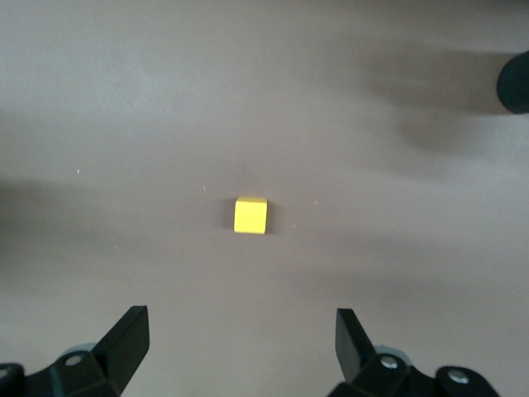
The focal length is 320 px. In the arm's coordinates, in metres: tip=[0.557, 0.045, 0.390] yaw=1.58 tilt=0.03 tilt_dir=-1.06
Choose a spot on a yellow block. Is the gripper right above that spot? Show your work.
Yellow block: at (250, 208)
Spot straight below the gripper: (263, 209)
Error right in the image ≈ -0.020 m
Error up in the image ≈ 0.001 m
Image right, in the arm's axes = (cos(yaw), sin(yaw)) = (cos(1.58), sin(1.58)) = (-0.009, 1.000)
Image up, in the arm's axes = (-sin(yaw), cos(yaw)) = (-1.000, -0.009)
Move = error right × image right + error up × image up = -0.020 × (-0.009, 1.000) + 0.001 × (-1.000, -0.009) = (-0.001, -0.020) m
Goal = tip + move = (0.557, 0.045) + (-0.001, -0.020) = (0.556, 0.025) m
Length of the move = √((-0.001)² + (-0.020)²) = 0.02002 m
Lined up (within 0.02 m)? 0.02002 ≥ 0.02, so no
